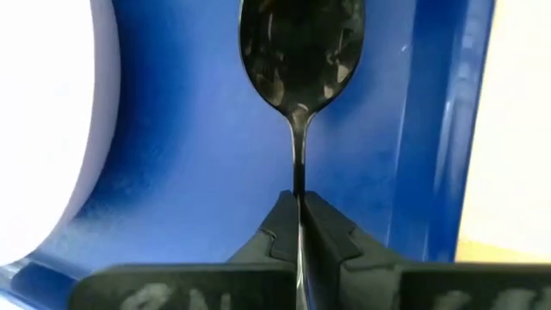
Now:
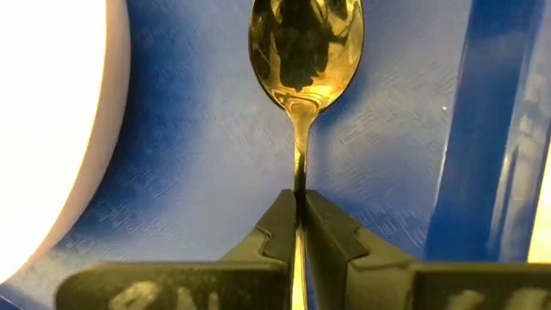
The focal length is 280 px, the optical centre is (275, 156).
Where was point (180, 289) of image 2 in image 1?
on the gripper
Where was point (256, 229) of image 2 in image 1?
on the gripper
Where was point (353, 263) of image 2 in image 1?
on the gripper
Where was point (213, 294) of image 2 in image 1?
on the gripper
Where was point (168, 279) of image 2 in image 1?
on the gripper
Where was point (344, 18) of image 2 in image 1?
out of view
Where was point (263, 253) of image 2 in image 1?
on the gripper
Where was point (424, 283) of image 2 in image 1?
on the gripper
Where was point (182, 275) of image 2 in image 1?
on the gripper
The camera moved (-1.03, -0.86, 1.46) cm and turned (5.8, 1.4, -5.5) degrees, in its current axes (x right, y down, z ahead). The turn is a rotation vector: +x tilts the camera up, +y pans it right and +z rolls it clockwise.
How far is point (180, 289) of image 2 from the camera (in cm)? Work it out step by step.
Same point in image 1: it moves with the camera, so can't triangulate
Estimated depth ≈ 3.4 cm
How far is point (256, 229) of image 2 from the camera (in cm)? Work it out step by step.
Same point in image 1: it moves with the camera, so can't triangulate
Estimated depth ≈ 7.1 cm
